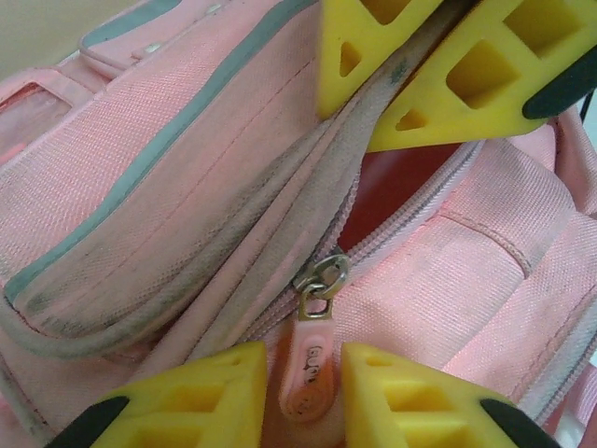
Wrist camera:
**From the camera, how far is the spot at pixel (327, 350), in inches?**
3.5 inches.

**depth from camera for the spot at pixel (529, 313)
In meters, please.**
0.102 meters.

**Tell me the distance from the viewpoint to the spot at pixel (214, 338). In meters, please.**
0.085 meters.

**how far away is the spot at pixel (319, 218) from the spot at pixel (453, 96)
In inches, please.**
1.5 inches.

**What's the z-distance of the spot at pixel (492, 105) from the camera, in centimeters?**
7.3 centimeters.

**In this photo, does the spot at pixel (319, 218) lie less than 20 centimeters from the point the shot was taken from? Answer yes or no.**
Yes.

